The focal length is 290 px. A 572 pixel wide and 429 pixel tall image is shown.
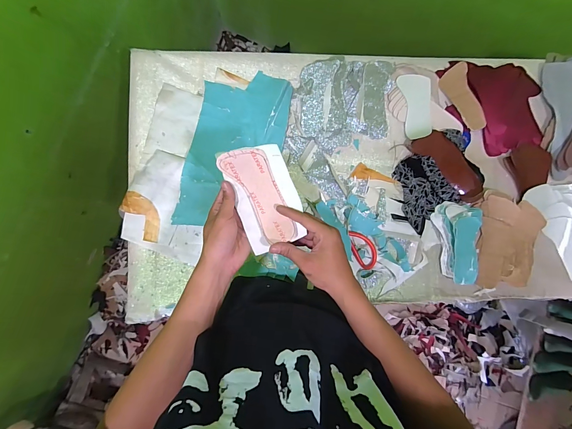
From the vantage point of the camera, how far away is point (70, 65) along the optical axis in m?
0.718

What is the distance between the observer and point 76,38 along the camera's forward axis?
700mm

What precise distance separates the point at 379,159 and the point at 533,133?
39.9cm

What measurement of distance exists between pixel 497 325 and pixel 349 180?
4.511 ft

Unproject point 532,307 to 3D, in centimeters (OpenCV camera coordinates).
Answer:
(120.1, 45.0, 136.9)

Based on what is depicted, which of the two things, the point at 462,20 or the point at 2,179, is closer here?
the point at 2,179

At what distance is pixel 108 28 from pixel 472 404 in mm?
2089

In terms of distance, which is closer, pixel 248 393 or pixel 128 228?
pixel 248 393

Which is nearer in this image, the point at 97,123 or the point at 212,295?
the point at 212,295

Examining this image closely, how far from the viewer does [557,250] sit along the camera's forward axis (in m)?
0.692

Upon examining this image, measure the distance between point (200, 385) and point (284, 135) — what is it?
1.759 ft

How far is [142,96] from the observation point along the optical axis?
0.668m

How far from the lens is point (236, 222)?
434 millimetres

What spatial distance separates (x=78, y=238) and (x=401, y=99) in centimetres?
110.1

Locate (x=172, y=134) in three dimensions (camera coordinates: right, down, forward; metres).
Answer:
(-0.258, -0.183, 0.670)

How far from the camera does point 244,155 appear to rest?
442mm

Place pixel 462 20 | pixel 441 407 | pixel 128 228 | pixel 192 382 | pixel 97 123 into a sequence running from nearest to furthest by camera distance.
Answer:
pixel 192 382
pixel 441 407
pixel 128 228
pixel 97 123
pixel 462 20

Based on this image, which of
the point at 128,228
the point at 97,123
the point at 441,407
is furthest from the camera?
the point at 97,123

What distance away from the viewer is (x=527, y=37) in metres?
1.067

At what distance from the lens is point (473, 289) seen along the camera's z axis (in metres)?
0.679

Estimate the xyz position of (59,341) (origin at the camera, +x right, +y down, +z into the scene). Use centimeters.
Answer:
(-86.7, 48.8, 114.2)

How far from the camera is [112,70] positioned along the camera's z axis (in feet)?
2.905

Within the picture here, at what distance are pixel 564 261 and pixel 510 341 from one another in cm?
101.2
